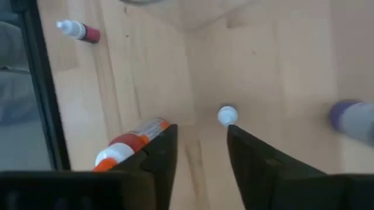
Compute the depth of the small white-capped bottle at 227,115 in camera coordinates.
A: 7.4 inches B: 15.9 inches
A

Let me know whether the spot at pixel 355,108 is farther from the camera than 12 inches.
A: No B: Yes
A

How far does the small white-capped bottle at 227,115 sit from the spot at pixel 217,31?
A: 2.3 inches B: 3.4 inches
B

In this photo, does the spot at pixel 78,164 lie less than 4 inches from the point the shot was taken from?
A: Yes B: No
B

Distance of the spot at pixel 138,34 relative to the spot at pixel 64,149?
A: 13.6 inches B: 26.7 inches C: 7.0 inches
C

